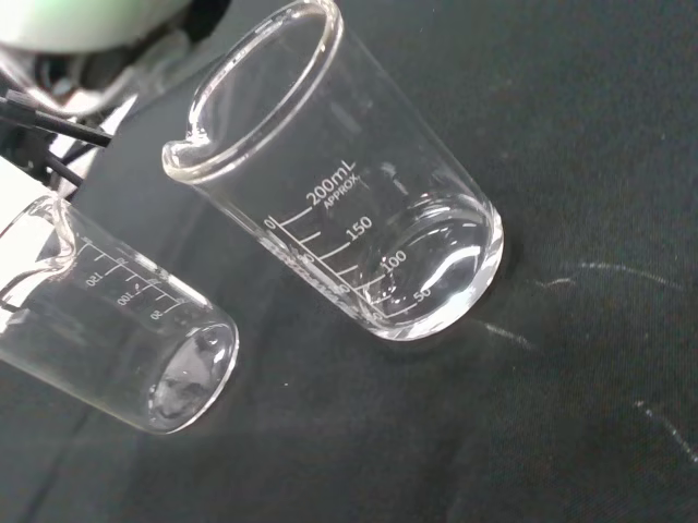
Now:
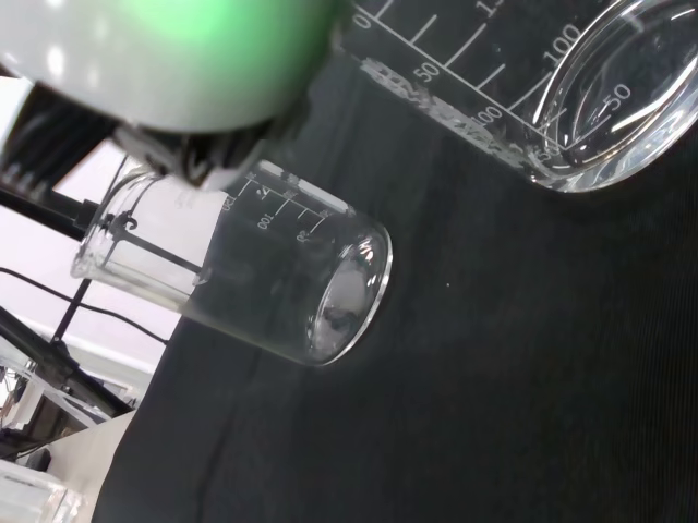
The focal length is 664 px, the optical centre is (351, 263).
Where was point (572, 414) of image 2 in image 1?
[370, 500]
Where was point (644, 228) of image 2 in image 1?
[428, 376]
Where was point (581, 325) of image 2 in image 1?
[382, 436]
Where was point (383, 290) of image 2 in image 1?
[228, 375]
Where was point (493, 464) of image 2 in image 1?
out of view
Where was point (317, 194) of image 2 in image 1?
[181, 287]
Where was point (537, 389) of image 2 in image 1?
[348, 478]
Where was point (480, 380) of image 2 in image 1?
[306, 466]
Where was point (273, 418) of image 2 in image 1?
[104, 475]
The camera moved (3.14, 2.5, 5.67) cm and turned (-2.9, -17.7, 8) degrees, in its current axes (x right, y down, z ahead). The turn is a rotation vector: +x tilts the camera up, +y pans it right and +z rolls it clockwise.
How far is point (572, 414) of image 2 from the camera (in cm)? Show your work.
Same point in image 1: (370, 500)
Lens distortion: small
With the camera's turn undone = (370, 500) rotated by (2.9, 17.7, -8) degrees = (614, 457)
Parallax in y = 457 - 414 = 43 px
Pixels from centre = 457 - 263 = 194 px
Depth = (focal length * move down - pixels from centre * move ahead) / parallax = (664 * 2.5 - 194 * 5.67) / 43 = (1660 - 1099.98) / 43 = 560.02 / 43 = 13.0 cm
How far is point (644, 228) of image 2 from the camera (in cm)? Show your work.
Same point in image 1: (428, 376)
Lens distortion: small
With the camera's turn undone = (428, 376) rotated by (2.9, 17.7, -8) degrees = (664, 322)
Parallax in y = 322 - 228 = 94 px
Pixels from centre = 322 - 263 = 59 px
Depth = (focal length * move down - pixels from centre * move ahead) / parallax = (664 * 2.5 - 59 * 5.67) / 94 = (1660 - 334.53) / 94 = 1325.47 / 94 = 14.1 cm
